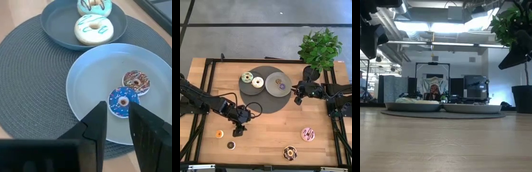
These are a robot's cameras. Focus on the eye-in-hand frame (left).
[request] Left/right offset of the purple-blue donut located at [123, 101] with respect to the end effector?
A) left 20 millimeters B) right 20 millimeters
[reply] B) right 20 millimeters
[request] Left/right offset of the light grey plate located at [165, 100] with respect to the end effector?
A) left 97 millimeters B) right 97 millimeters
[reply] B) right 97 millimeters
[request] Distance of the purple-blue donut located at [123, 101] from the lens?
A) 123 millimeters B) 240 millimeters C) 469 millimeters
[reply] B) 240 millimeters
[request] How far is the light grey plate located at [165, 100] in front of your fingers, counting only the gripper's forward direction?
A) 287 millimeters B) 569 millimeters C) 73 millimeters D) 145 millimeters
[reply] D) 145 millimeters
